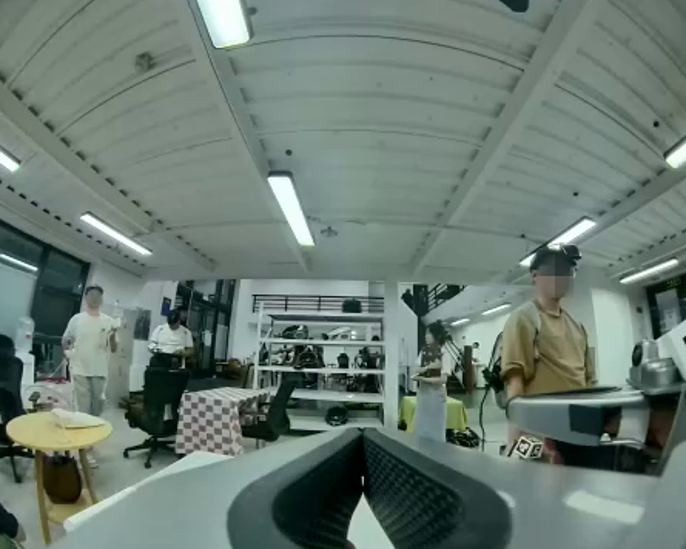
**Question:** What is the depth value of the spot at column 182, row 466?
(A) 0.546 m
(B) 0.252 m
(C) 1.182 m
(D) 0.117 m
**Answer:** A

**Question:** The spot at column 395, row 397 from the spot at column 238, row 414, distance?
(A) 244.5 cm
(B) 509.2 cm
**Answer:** A

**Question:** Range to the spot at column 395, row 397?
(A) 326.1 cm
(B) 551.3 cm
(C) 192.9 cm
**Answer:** A

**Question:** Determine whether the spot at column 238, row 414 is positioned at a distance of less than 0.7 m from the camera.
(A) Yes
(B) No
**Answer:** B

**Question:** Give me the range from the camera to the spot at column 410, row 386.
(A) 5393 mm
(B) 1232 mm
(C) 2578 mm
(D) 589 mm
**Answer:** A

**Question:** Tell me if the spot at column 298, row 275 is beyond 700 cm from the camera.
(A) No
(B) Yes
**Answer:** A

